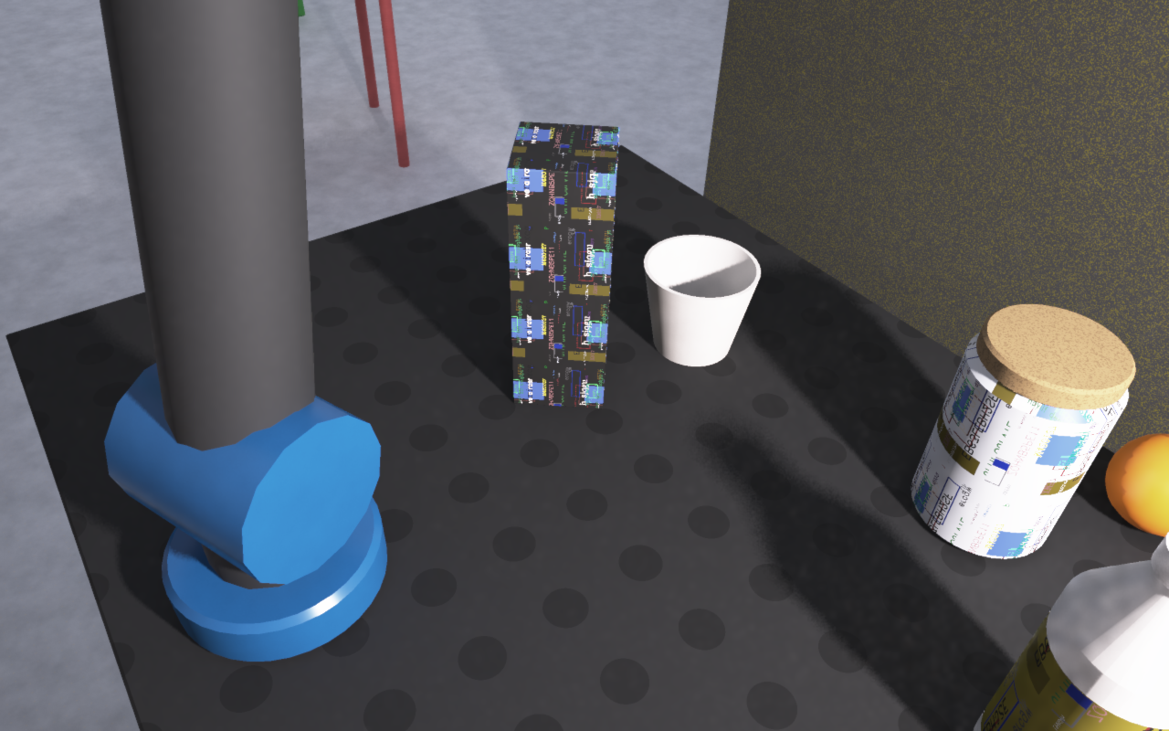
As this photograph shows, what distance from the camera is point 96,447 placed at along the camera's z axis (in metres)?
0.602

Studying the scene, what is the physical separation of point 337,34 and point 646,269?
2615mm

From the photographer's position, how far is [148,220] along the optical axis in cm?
35.8

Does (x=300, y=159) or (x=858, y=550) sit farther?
(x=858, y=550)

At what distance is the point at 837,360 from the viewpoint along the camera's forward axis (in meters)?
0.699

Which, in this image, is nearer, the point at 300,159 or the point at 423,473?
the point at 300,159

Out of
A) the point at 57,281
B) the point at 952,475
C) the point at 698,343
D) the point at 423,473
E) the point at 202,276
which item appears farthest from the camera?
the point at 57,281

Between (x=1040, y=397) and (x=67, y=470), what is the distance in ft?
2.018

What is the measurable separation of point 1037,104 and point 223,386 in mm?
691

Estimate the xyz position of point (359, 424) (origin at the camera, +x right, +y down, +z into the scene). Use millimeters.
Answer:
(-118, 31, 449)

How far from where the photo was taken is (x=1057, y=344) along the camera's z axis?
487 mm

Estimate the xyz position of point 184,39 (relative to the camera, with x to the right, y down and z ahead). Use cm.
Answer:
(-14.7, -12.0, 31.6)

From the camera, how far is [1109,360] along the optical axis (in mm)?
477

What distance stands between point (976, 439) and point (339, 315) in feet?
1.633

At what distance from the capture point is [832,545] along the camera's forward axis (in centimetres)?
55.5

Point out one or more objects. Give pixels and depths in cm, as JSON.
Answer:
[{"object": "box", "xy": [561, 259], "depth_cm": 56.2}, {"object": "cup", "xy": [703, 276], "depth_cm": 71.1}]

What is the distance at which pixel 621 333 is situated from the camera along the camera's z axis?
0.717m

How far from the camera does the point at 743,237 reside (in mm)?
839
